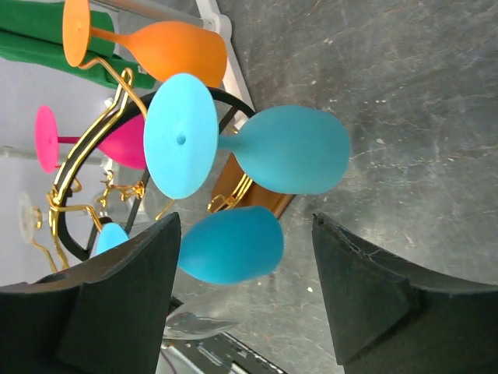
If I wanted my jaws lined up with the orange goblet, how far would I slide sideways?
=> Left 3.4 in
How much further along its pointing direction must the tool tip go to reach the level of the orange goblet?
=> Roughly 9.9 in
